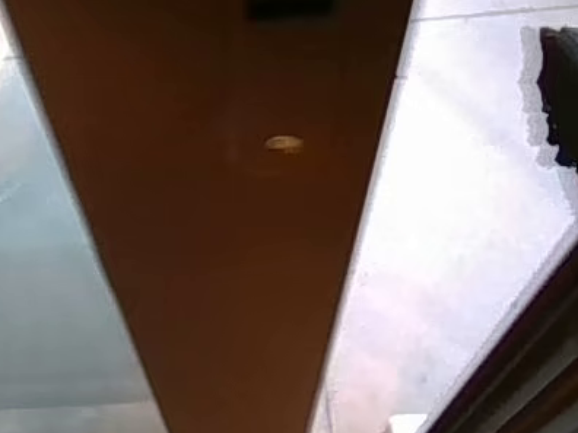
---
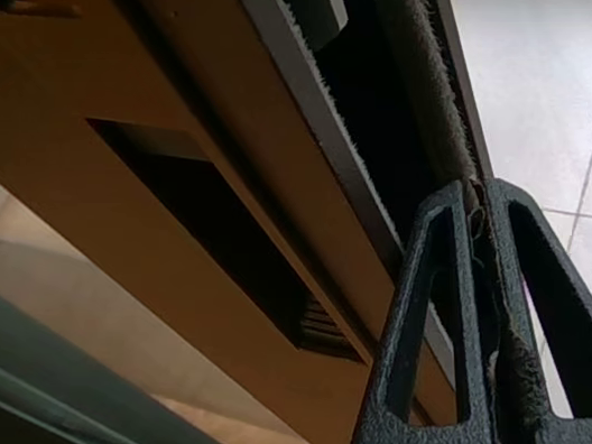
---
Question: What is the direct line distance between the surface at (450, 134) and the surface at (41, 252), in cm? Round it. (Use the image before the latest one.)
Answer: 63

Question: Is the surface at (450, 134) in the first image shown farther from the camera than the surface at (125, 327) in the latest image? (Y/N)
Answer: N.

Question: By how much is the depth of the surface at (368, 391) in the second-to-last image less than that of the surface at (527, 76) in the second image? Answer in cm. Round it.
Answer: 30

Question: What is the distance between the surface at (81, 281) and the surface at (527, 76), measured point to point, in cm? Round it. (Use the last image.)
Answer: 117

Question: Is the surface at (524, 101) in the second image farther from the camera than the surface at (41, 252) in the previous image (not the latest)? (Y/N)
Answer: Y.

